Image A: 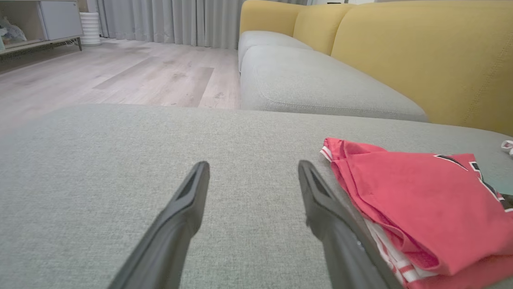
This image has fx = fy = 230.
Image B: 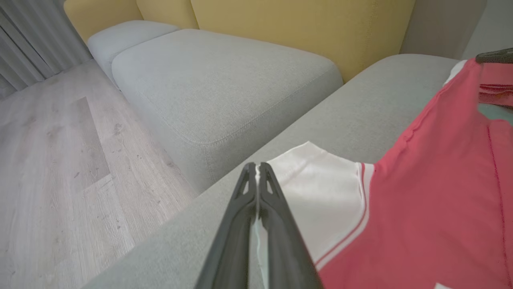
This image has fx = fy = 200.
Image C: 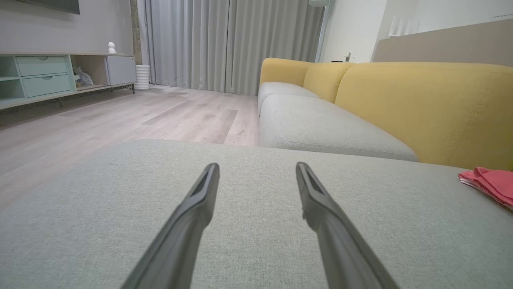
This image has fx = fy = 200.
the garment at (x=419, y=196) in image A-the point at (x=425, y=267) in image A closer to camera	The point at (x=425, y=267) in image A.
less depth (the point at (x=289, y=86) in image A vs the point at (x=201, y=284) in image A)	The point at (x=201, y=284) in image A.
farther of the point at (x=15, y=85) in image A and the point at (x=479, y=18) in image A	The point at (x=15, y=85) in image A.
